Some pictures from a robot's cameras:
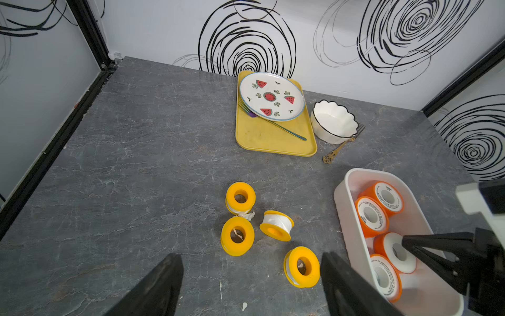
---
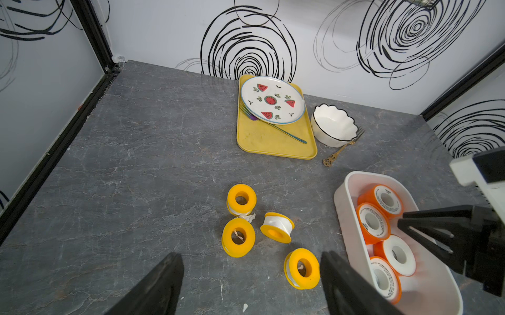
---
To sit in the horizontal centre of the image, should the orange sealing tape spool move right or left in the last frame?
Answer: Left.
